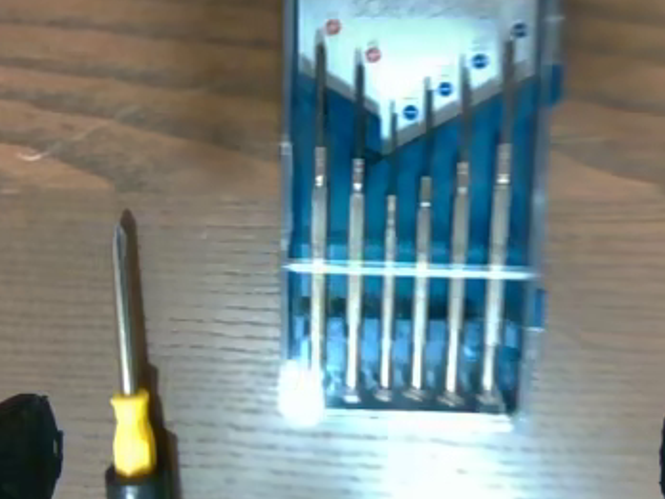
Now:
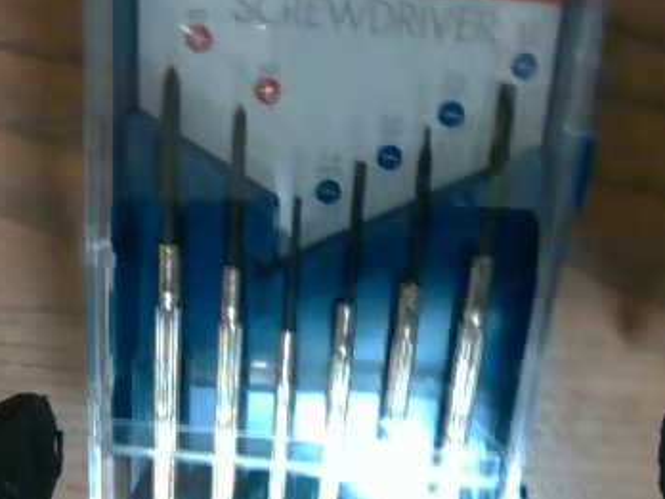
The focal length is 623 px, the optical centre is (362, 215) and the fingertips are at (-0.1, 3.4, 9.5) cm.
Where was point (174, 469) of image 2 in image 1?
[325, 287]
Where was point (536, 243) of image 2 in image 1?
[534, 133]
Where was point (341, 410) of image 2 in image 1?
[425, 243]
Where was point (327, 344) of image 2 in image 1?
[414, 203]
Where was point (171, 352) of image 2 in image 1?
[321, 212]
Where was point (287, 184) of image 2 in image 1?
[386, 109]
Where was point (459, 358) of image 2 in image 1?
[495, 208]
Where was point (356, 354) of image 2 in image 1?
[433, 208]
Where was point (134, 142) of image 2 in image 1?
[301, 89]
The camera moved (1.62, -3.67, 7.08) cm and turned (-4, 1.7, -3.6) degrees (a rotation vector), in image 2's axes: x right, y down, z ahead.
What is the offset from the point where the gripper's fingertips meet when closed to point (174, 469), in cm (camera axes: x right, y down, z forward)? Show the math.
Match in image 1: (325, 287)
Lens distortion: small
With the camera's turn undone = (325, 287) rotated by (4, -1.7, 3.6) degrees = (304, 240)
Parallax in y = 240 - 469 = -229 px
Pixels from centre = 240 - 215 = 25 px
Depth = (focal length * move down - pixels from centre * move ahead) / parallax = (623 * (-3.67) - 25 * 7.08) / (-229) = (-2286.41 - 177) / (-229) = -2463.41 / (-229) = 10.8 cm
Right of the camera = (x - centre x) * depth / focal length = (174 - 362) * 10.8 / 623 = -3.3 cm
Down from the camera = (y - centre y) * depth / focal length = (469 - 215) * 10.8 / 623 = 4.4 cm
From the fingertips = (right, down, depth) - fingertips = (-3.3, 4.4, 10.8) - (-0.1, 3.4, 9.5) = (-3.2, 1.0, 1.3) cm
Would closing now pinch that exact spot? maybe
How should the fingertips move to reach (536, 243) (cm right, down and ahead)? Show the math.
Match in image 1: (534, 133)
Lens distortion: small
With the camera's turn undone = (534, 133) rotated by (4, -1.7, 3.6) degrees = (522, 100)
Parallax in y = 100 - 243 = -143 px
Pixels from centre = 100 - 215 = -115 px
Depth = (focal length * move down - pixels from centre * move ahead) / parallax = (623 * (-3.67) - (-115) * 7.08) / (-143) = (-2286.41 - (-814.2)) / (-143) = -1472.21 / (-143) = 10.3 cm
Right of the camera = (x - centre x) * depth / focal length = (536 - 362) * 10.3 / 623 = 2.9 cm
Down from the camera = (y - centre y) * depth / focal length = (243 - 215) * 10.3 / 623 = 0.5 cm
From the fingertips = (right, down, depth) - fingertips = (2.9, 0.5, 10.3) - (-0.1, 3.4, 9.5) = (3.0, -2.9, 0.8) cm
Would closing now pinch that exact spot? no
